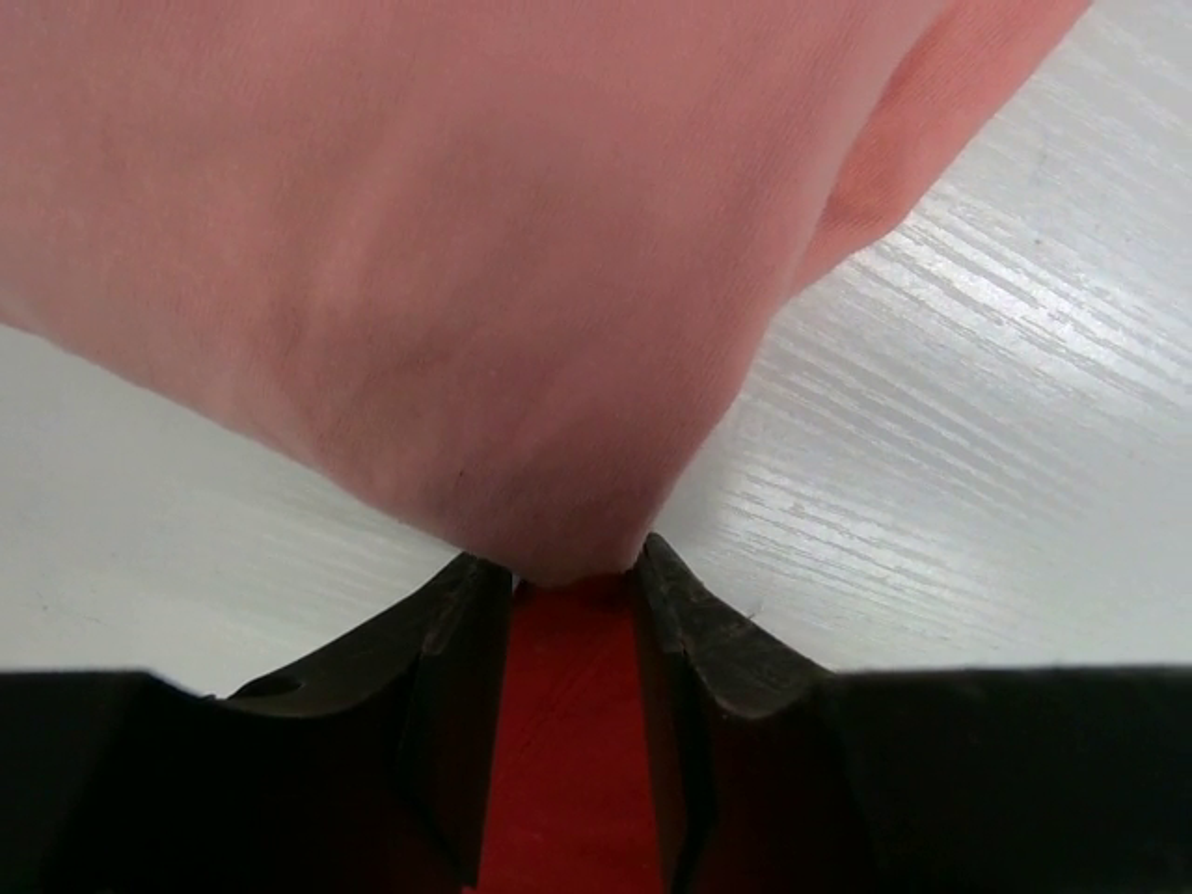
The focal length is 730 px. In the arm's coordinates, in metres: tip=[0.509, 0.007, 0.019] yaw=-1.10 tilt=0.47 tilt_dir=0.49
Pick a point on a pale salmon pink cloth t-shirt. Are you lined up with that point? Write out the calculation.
Pale salmon pink cloth t-shirt: pixel (470, 252)
Spot straight below the gripper: (572, 536)
Error right in the picture ≈ -0.009 m
Error up in the picture ≈ 0.063 m
Picture right, in the arm's axes = (cos(yaw), sin(yaw)) = (cos(-1.10), sin(-1.10)) = (0.454, -0.891)
Picture up, in the arm's axes = (-sin(yaw), cos(yaw)) = (0.891, 0.454)
Move = error right * picture right + error up * picture up = -0.009 * (0.454, -0.891) + 0.063 * (0.891, 0.454) = (0.052, 0.037) m
Target = tip + move = (0.509, 0.007) + (0.052, 0.037) = (0.561, 0.044) m
Length of the move = sqrt(0.052^2 + 0.037^2) = 0.064 m
Lined up (within 0.02 m)? 0.064 >= 0.02, so no
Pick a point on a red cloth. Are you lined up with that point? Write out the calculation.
Red cloth: pixel (572, 809)
Spot straight below the gripper: (572, 536)
Error right in the picture ≈ -0.001 m
Error up in the picture ≈ -0.078 m
Picture right, in the arm's axes = (cos(yaw), sin(yaw)) = (cos(-1.10), sin(-1.10)) = (0.454, -0.891)
Picture up, in the arm's axes = (-sin(yaw), cos(yaw)) = (0.891, 0.454)
Move = error right * picture right + error up * picture up = -0.001 * (0.454, -0.891) + (-0.078) * (0.891, 0.454) = (-0.070, -0.035) m
Target = tip + move = (0.509, 0.007) + (-0.070, -0.035) = (0.439, -0.028) m
Length of the move = sqrt((-0.070)^2 + (-0.035)^2) = 0.078 m
Lined up (within 0.02 m)? 0.078 >= 0.02, so no
